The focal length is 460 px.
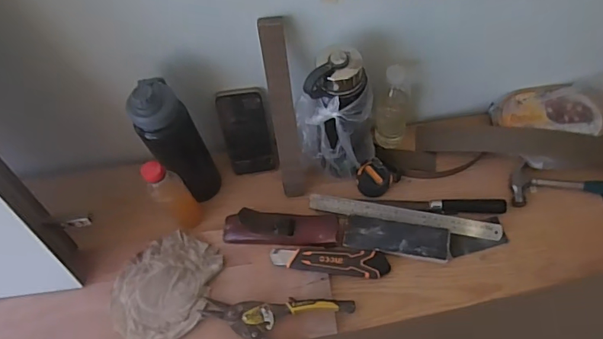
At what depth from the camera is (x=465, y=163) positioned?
0.846 meters

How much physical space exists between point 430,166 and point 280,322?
0.392 meters

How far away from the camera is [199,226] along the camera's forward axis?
32.58 inches

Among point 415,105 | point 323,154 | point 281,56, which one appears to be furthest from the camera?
point 415,105

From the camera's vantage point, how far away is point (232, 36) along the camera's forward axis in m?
0.730

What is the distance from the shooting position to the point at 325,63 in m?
0.647

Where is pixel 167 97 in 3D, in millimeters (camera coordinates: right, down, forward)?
(-183, -98, 665)

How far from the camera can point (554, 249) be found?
0.750 metres

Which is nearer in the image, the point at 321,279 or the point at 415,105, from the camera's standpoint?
the point at 321,279

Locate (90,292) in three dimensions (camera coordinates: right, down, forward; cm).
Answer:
(-34.4, 20.3, 78.0)

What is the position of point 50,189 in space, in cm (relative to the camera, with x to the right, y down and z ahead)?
(-39.8, 3.5, 77.5)

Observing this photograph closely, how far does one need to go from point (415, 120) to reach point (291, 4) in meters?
0.310

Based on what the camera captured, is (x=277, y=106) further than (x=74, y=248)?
No

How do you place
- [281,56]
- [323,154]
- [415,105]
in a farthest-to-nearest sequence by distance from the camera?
[415,105] > [323,154] > [281,56]

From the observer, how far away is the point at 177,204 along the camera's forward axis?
29.76 inches

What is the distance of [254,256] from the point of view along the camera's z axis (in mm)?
777

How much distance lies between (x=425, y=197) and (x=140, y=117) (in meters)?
0.480

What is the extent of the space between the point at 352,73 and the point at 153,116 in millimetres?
283

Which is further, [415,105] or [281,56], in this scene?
[415,105]

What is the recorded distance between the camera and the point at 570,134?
0.797 m

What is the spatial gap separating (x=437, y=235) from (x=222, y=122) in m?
0.414

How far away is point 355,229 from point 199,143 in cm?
29.6

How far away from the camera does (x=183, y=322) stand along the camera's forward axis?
0.727m
